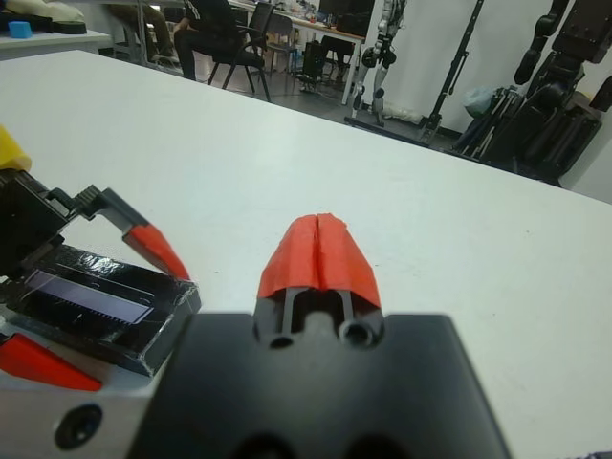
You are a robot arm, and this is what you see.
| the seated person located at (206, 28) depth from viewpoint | 257 centimetres. |
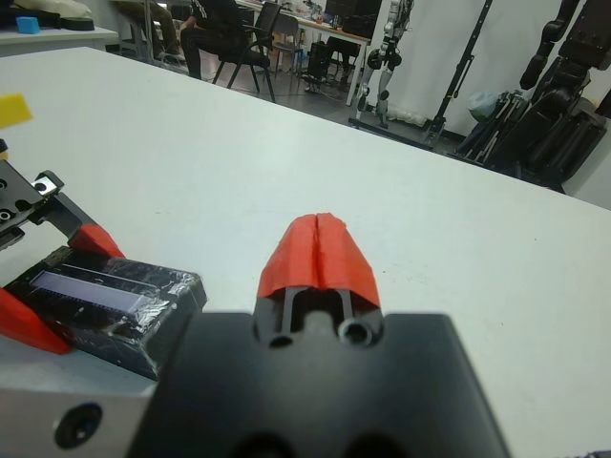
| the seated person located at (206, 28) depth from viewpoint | 259 centimetres. |
